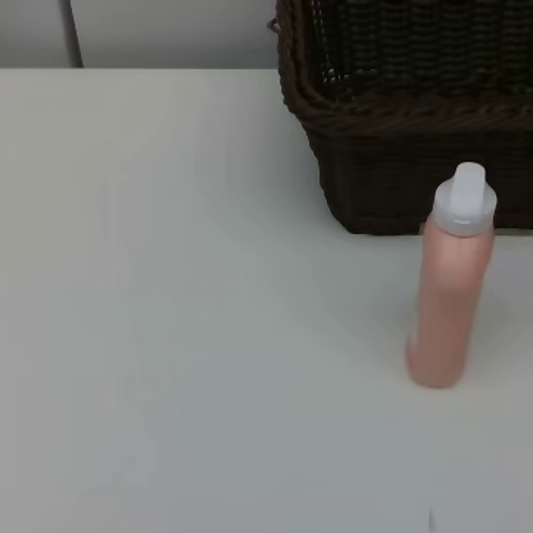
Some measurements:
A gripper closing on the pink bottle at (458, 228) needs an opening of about 1.1 in.
